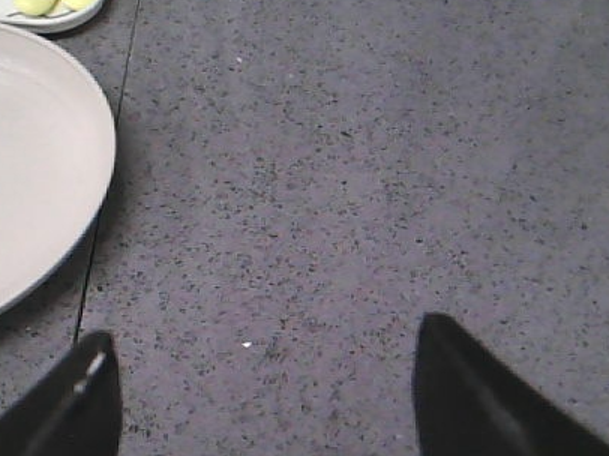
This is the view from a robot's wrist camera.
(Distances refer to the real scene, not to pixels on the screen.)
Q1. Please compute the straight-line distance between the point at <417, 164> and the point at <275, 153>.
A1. 75 millimetres

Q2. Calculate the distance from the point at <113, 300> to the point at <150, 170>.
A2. 76 millimetres

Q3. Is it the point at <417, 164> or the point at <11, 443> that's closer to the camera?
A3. the point at <11, 443>

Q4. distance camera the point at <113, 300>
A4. 327 millimetres

